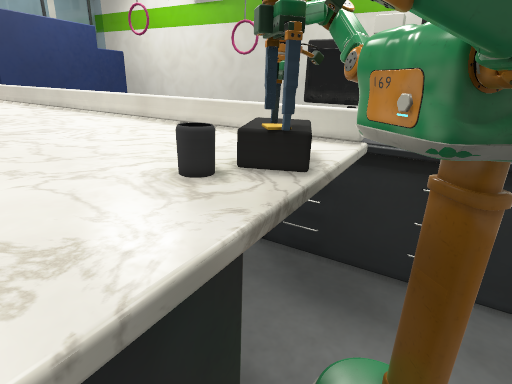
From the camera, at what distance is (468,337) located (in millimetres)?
1342

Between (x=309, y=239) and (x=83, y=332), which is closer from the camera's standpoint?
(x=83, y=332)

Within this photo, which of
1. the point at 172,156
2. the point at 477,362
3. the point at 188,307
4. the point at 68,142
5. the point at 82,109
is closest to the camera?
the point at 188,307

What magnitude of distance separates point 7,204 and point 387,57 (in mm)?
682

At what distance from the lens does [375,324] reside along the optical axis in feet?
4.581

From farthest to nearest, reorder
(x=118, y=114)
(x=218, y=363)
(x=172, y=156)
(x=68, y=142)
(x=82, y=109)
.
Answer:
(x=82, y=109), (x=118, y=114), (x=68, y=142), (x=172, y=156), (x=218, y=363)

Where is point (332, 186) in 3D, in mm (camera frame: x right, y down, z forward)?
(440, -32, 1762)

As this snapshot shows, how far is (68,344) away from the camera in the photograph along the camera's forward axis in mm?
245

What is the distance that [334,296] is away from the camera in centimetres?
157.3

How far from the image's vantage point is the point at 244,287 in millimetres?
1617

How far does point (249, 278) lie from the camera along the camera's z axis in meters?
1.693

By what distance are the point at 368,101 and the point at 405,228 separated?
1240 millimetres

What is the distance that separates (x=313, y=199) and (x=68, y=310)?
1650 mm

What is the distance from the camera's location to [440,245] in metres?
0.663

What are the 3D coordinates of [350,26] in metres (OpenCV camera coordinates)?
(0.220, -0.385, 0.712)

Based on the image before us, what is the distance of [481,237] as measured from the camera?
0.596 meters

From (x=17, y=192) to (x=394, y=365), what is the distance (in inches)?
38.46

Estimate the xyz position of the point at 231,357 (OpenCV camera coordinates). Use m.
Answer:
(-0.054, 0.368, 0.680)

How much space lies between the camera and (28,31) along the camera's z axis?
385.3 centimetres

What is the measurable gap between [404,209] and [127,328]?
5.214 feet

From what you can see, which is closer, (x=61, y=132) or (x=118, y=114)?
(x=61, y=132)

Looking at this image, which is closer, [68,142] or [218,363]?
[218,363]

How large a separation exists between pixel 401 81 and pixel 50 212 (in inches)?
23.53
